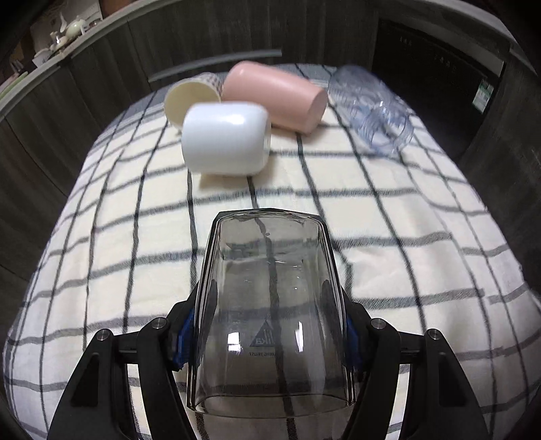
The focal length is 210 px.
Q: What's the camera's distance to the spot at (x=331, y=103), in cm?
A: It's roughly 25.6cm from the lens.
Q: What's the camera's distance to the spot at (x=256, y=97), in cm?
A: It's roughly 18.9cm from the lens.
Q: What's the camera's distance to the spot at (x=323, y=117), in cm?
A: It's roughly 23.7cm from the lens.
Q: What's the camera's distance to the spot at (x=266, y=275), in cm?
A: It's roughly 9.4cm from the lens.
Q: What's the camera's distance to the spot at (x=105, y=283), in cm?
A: It's roughly 14.2cm from the lens.
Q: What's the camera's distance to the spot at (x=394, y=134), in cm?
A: It's roughly 18.1cm from the lens.
